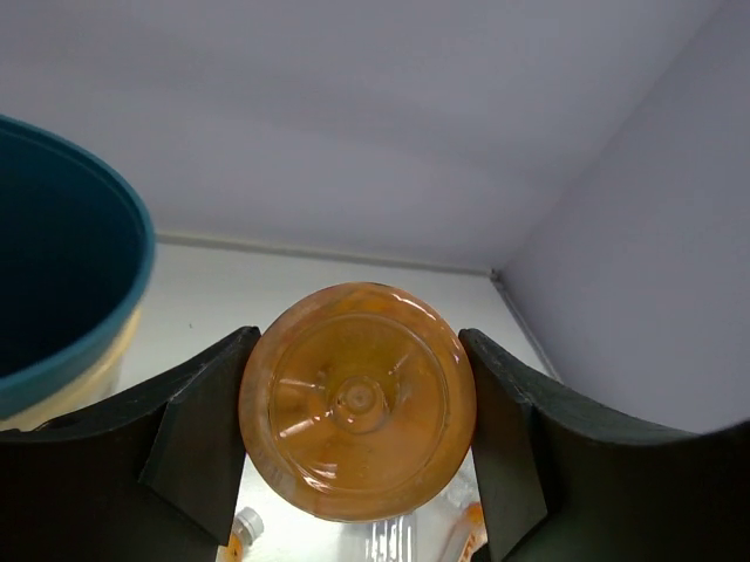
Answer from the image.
How wide do my fingers need to spread to hold the bottle at <358, 401>? No need to be exact.
60 mm
In three-dimensional space, how far apart are the teal bin at <76, 231> and the bottle at <358, 401>? No need to be exact.
342 mm
Find the distance between the bottle at <358, 401> and the camera. No need to be exact.
118 mm
